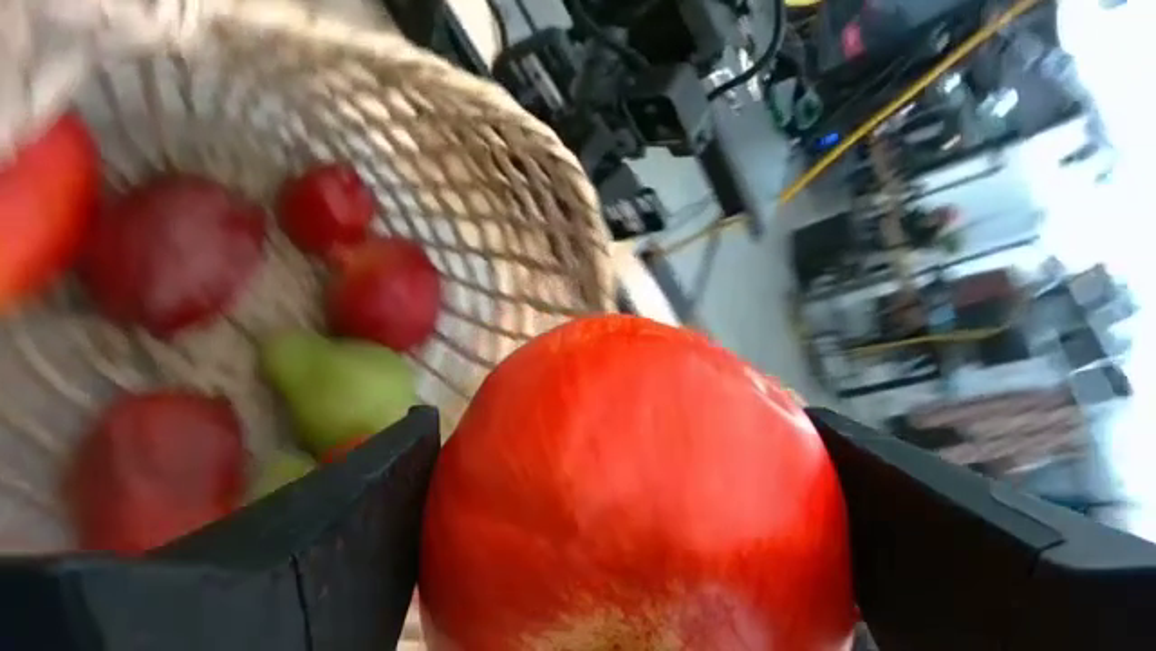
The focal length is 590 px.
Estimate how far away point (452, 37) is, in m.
0.600
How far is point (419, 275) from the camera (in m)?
0.393
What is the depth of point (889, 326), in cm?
447.3
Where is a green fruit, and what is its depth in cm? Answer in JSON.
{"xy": [344, 378], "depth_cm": 34.1}
